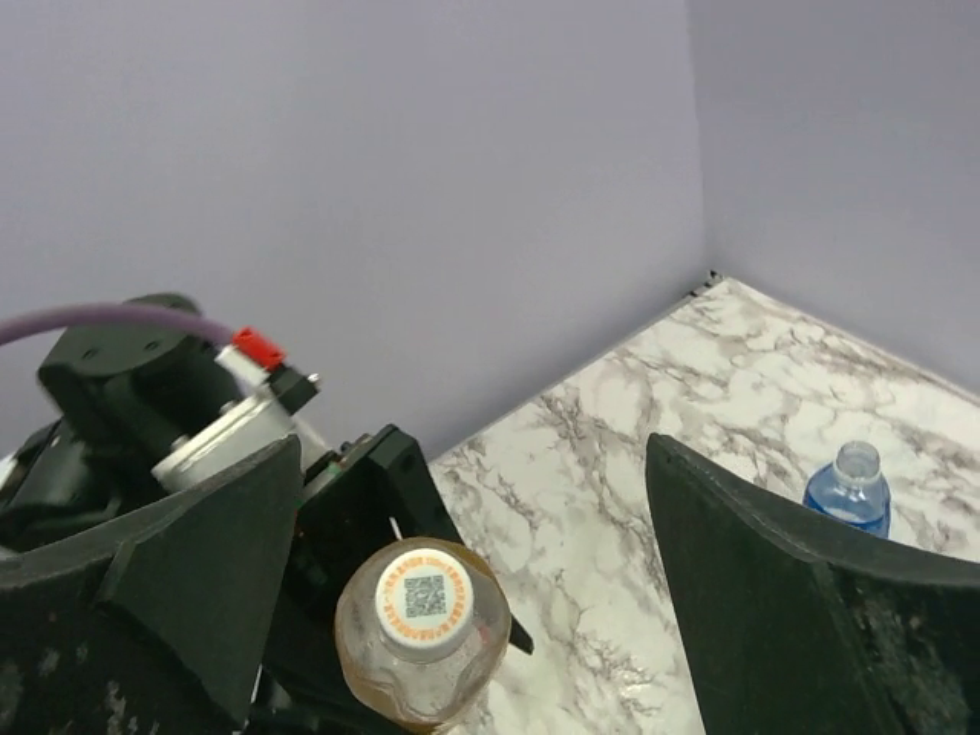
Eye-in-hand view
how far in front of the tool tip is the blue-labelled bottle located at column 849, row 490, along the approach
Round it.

14 cm ahead.

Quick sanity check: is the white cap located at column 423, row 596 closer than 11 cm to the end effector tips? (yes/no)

yes

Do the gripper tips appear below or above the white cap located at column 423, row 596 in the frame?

The gripper tips appear above the white cap located at column 423, row 596 in the frame.

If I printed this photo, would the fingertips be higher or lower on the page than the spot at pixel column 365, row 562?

The fingertips are higher in the photo.

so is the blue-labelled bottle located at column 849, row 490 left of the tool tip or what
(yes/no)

no

